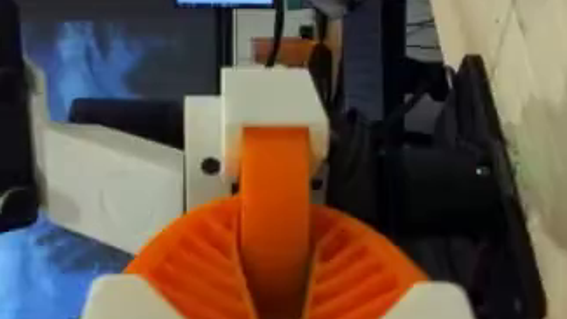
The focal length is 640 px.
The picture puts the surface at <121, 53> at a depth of 2727 millimetres.
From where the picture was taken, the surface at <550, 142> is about 359 millimetres away.
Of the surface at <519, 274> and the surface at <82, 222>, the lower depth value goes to the surface at <82, 222>.
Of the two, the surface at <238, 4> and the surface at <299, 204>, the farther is the surface at <238, 4>.
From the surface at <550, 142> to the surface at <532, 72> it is 47 millimetres.
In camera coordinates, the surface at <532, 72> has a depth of 380 millimetres.
